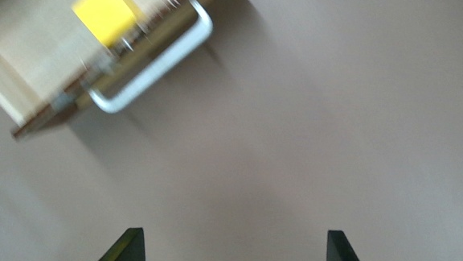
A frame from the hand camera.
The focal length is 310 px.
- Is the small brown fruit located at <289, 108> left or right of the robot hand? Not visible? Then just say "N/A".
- N/A
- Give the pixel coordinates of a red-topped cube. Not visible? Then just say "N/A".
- N/A
- Point to the drawer. Not visible? Then just say "N/A".
- <153, 43>
